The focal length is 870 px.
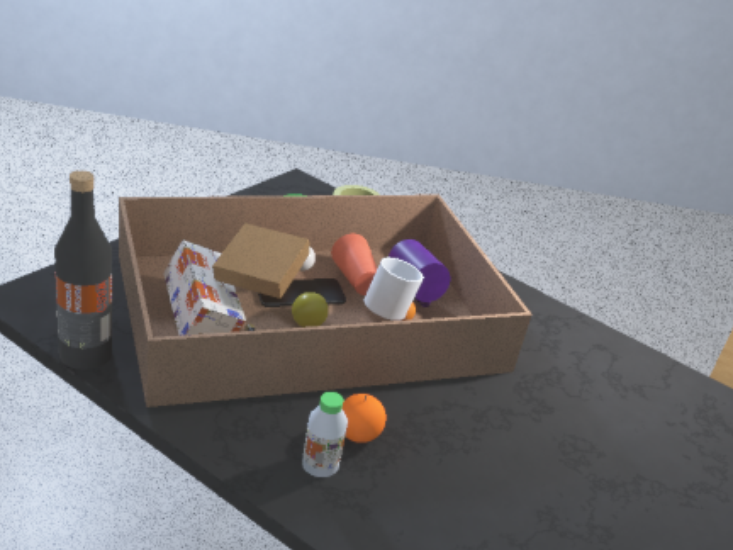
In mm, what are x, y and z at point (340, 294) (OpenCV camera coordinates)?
(-46, 35, 1552)

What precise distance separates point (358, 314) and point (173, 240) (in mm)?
359

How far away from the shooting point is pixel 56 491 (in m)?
2.097

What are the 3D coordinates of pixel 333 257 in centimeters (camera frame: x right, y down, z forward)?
(-6.1, -3.3, 161.7)

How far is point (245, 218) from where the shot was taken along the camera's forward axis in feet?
5.213

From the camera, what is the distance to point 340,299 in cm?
153.9

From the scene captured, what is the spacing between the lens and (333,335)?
128.6 centimetres

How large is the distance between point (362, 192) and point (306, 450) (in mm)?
775

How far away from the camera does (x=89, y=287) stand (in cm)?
122.2

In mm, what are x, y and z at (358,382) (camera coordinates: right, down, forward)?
(-12, 169, 1358)

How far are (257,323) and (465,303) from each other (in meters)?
0.394

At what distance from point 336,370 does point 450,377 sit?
8.05 inches

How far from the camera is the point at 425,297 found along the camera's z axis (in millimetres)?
1505

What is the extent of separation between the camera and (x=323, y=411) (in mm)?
1146

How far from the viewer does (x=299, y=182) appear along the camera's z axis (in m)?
1.915

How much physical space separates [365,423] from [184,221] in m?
0.554

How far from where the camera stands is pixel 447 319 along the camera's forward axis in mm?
1344
